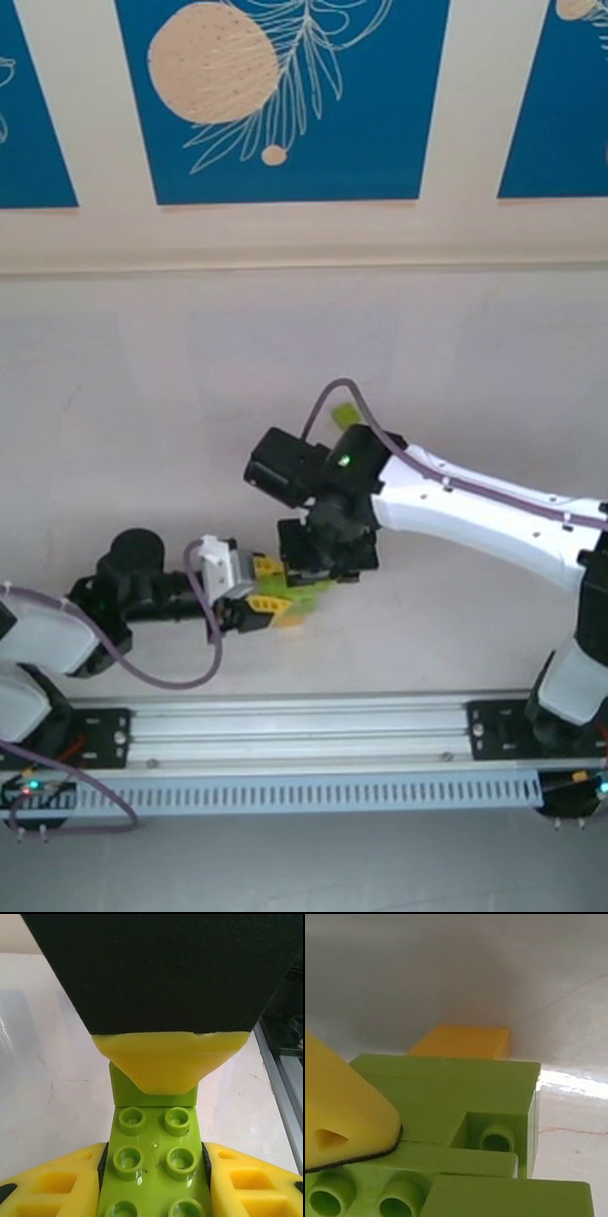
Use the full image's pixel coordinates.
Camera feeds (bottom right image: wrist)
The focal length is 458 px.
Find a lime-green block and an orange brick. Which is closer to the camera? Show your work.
Lime-green block: pixel (461, 1098), depth ~ 12.3 cm
Orange brick: pixel (464, 1041), depth ~ 17.5 cm
Comparison: 12.3 < 17.5
Closer to the camera: lime-green block
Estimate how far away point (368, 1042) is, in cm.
20.0
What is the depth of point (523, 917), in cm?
16.5
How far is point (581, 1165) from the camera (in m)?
0.210
